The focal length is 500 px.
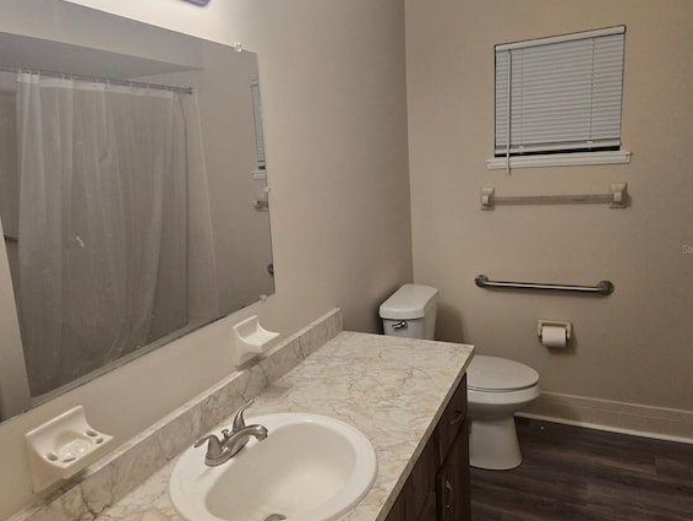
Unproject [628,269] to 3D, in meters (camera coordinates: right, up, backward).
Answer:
(1.41, -0.04, -2.54)

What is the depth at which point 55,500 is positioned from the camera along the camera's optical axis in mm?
936

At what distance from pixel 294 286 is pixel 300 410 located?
1.60 ft

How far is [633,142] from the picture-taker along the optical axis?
95.1 inches

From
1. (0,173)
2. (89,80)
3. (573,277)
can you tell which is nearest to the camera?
(0,173)

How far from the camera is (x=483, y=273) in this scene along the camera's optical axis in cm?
286

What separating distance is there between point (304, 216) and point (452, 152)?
1311 millimetres

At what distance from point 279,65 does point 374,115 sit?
832 mm

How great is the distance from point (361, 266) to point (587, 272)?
4.03ft

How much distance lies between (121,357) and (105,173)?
1.34ft

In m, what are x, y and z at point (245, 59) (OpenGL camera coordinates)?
(-0.30, 0.60, -1.49)

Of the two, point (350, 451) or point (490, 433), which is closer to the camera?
point (350, 451)

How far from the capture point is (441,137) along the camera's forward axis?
9.21 feet

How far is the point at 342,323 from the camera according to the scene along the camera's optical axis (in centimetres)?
207

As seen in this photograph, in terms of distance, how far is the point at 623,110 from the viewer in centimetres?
241

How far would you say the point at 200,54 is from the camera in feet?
4.33

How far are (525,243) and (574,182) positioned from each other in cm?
40

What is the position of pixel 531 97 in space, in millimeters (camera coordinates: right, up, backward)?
(949, 834, -2573)

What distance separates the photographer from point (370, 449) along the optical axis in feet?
3.84

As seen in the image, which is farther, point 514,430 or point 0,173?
point 514,430

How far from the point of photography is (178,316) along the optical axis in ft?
4.24

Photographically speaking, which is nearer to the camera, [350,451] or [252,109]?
[350,451]

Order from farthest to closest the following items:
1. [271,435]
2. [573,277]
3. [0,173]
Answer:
[573,277]
[271,435]
[0,173]
